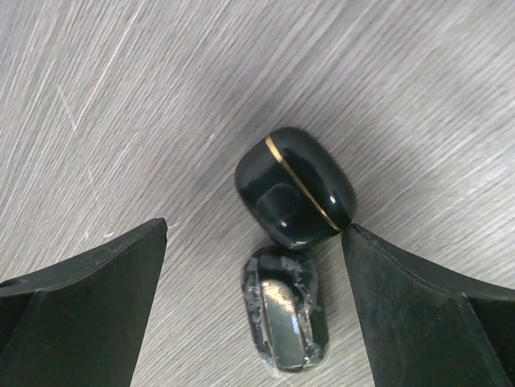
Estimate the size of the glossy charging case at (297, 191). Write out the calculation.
Physical span ≈ 5.2 cm
Endpoints: (258, 142), (331, 235)
Span in pixels = √((331 − 258)² + (235 − 142)²) = 118 px
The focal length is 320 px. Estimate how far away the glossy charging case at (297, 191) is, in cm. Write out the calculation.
Depth = focal length × physical span ÷ span in pixels = 320 × 5.2 ÷ 118 = 14.1 cm
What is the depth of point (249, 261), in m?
0.153
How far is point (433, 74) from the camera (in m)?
0.125
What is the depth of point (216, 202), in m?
0.170
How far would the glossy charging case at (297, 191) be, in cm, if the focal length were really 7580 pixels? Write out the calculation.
Depth = focal length × physical span ÷ span in pixels = 7580 × 5.2 ÷ 118 = 334.0 cm
